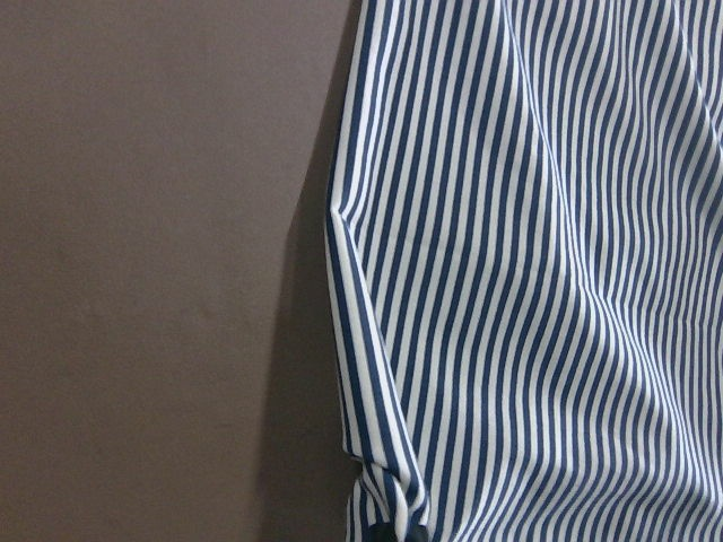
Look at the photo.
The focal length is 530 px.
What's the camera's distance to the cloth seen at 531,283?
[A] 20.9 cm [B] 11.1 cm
A
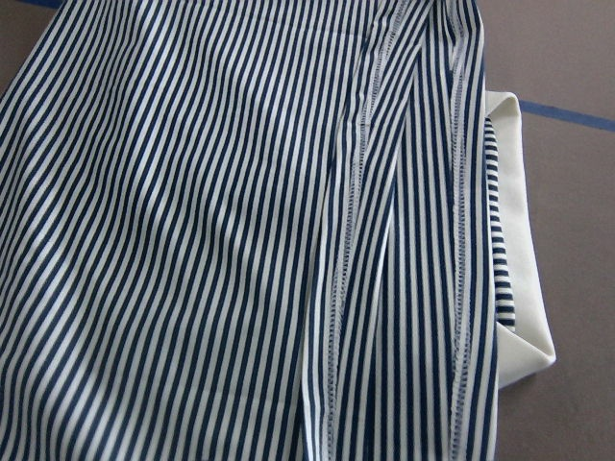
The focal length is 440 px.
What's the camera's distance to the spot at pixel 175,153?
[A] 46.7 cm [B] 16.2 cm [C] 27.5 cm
C
